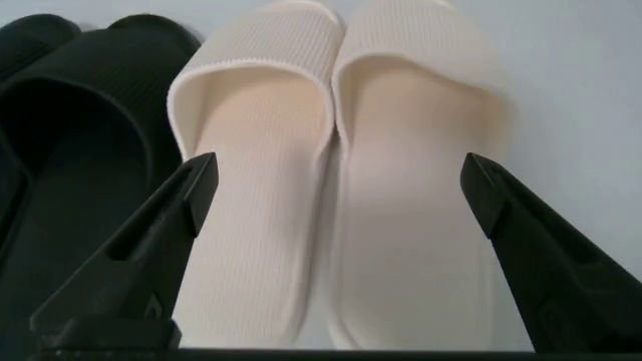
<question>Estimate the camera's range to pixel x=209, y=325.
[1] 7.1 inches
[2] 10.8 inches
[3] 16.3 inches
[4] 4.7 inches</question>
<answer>[1]</answer>
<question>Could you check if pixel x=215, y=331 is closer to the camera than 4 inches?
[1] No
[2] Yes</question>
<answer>[1]</answer>
